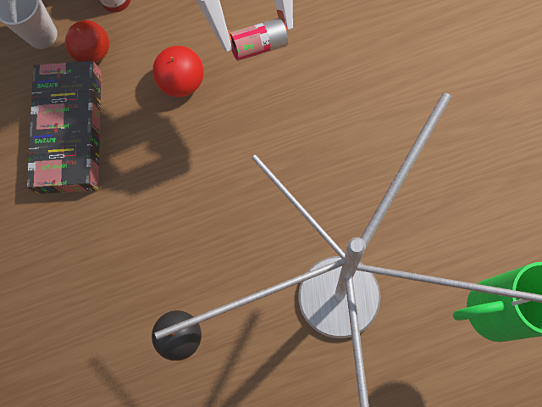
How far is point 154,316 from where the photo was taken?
2.897ft

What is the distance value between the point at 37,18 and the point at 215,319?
0.507 m

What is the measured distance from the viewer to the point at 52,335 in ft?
2.909

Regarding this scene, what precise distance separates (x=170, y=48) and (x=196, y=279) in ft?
1.093

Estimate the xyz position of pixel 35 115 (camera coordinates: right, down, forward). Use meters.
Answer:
(-0.347, -0.129, 0.930)

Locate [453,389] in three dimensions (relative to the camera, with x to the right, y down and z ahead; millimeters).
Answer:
(240, 245, 832)

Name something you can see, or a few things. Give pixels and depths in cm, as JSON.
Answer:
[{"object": "battery", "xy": [259, 39], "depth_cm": 71.0}, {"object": "mug", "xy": [503, 308], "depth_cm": 59.0}, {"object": "ball", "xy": [179, 339], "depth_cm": 52.6}, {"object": "box", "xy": [64, 128], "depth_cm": 92.1}]

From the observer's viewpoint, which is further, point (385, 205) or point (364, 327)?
point (364, 327)

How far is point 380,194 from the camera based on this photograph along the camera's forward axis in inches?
35.55

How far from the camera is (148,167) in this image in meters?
0.938

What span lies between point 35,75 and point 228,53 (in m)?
0.291

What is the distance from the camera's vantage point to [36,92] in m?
0.938

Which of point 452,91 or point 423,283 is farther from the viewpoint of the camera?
point 452,91

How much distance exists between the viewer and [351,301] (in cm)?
61.1

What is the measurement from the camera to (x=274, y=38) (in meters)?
0.715

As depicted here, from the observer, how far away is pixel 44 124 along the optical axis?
925 millimetres

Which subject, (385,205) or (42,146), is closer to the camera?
(385,205)

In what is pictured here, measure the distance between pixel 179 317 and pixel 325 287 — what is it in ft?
1.184
